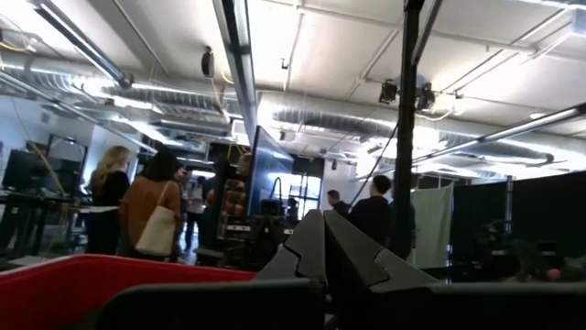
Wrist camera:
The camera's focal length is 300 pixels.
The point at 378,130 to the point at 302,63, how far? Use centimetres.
Measured in 3D, the distance from the point at 378,130 to the point at 302,63 is 138.6 cm.
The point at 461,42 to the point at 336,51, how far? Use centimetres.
Measured in 3D, the distance from the point at 461,42 to the point at 336,51 is 121.6 cm.
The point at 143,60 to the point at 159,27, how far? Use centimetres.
Measured in 3D, the distance from the point at 143,60 to the point at 159,27 is 76.0 cm.
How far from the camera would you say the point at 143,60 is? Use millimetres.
In this image, the depth of the point at 143,60 is roughly 3645 mm.
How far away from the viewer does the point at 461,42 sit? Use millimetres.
The camera is separated from the point at 461,42 by 2863 mm.
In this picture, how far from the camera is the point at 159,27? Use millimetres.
The point at 159,27 lies at roughly 3064 mm from the camera.
